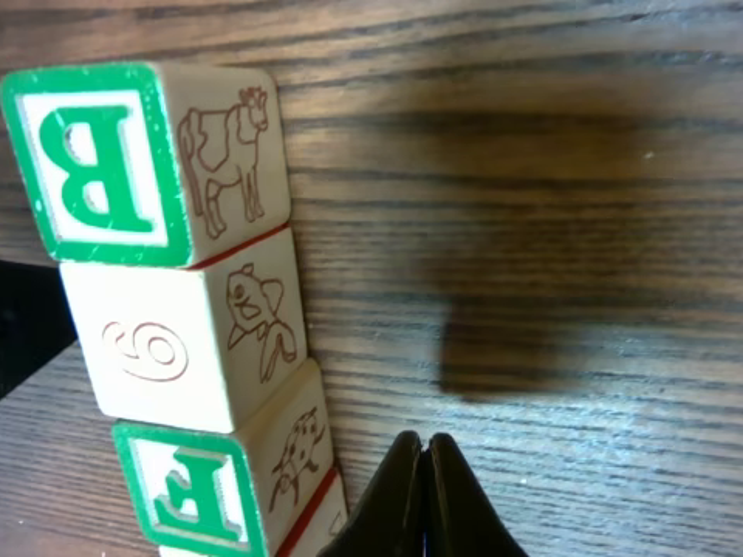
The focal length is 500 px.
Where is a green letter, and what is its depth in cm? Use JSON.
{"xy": [102, 116], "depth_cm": 7.1}
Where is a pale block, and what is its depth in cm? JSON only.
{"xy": [191, 334], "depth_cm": 8.2}
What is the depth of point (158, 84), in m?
0.068
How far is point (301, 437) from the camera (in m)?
0.106
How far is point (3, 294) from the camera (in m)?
0.098
